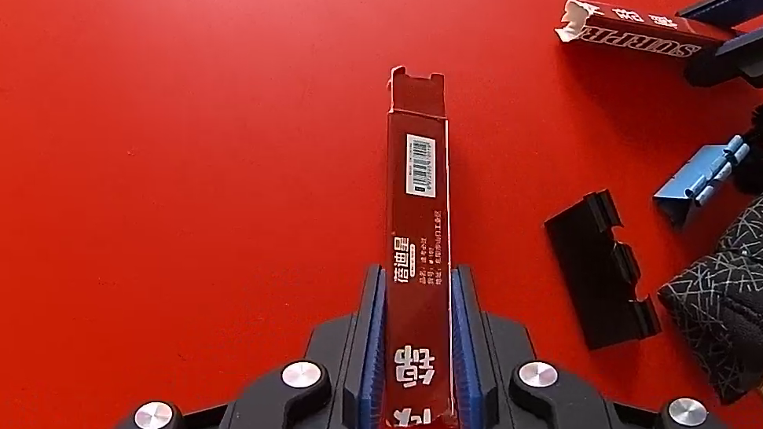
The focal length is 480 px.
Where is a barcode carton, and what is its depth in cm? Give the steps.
Position in the image: (418, 214)
Edges: (387, 247), (449, 247)
Apparent size = 449 − 387 = 62 px
True size ≈ 1.6 cm
Depth = focal length × true size ÷ apparent size = 480 × 1.6 ÷ 62 = 12.4 cm
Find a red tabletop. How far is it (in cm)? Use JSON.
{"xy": [178, 26], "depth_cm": 15.7}
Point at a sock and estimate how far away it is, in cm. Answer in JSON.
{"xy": [744, 301], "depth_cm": 10.0}
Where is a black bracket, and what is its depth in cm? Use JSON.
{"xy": [603, 277], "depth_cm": 11.5}
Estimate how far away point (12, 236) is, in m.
0.12
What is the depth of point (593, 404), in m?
0.07
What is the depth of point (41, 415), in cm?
10.3
